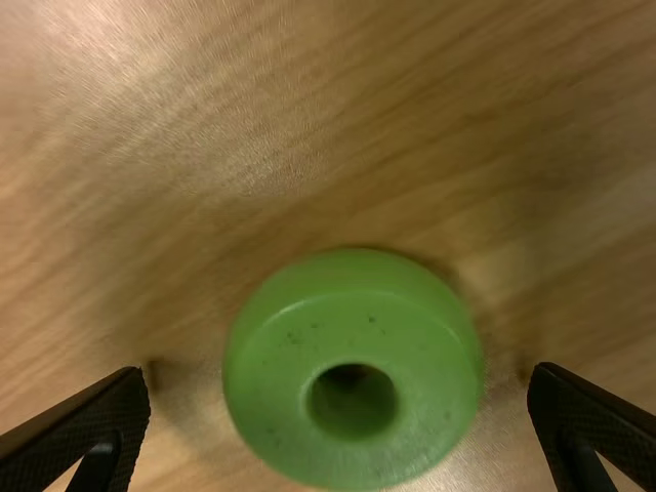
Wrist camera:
What's the straight distance from the spot at pixel (514, 292) over to the spot at pixel (310, 362), in cm?
Answer:
4.9 cm.
If I'm looking through this camera, how far away is the spot at pixel (247, 261), in cm?
Answer:
8.7 cm.
Of the spot at pixel (198, 395) and the spot at pixel (579, 74), which is a longer way from the camera?
Answer:
The spot at pixel (198, 395).
What's the distance between the spot at pixel (198, 395) and the spot at pixel (530, 174), in cm?
Answer:
9.2 cm.
What's the camera depth reading for the spot at pixel (241, 227), in cm?
Answer:
8.4 cm.
depth of the spot at pixel (530, 174)
Measure in cm.
Answer:
8.1 cm.
How far from the camera would you say the spot at pixel (514, 292) is, in cm?
Answer:
8.9 cm.
